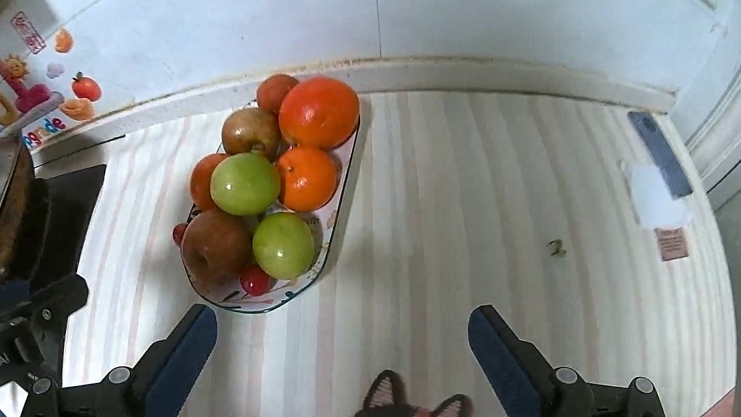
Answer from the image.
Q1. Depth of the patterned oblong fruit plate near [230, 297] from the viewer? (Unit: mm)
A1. ~280 millimeters

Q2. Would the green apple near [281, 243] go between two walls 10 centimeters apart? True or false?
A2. True

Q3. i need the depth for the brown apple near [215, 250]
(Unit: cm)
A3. ~25.1 centimeters

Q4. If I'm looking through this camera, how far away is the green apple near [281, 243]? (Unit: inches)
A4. ~10.1 inches

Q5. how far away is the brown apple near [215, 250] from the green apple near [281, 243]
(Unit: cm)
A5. ~5.7 centimeters

